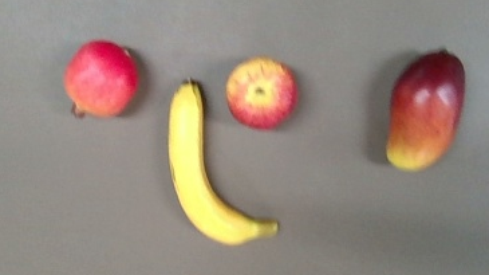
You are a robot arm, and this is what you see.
To widen the gap between the plain red round fruit at (102, 77) and the red-orange mango by moving only the red-orange mango, should it be shoved right or left in the image? Format: JSON -> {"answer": "right"}
If this photo were mirrored by mistake, on which side of the red-orange mango would the plain red round fruit at (102, 77) appear, left or right? Format: JSON -> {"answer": "right"}
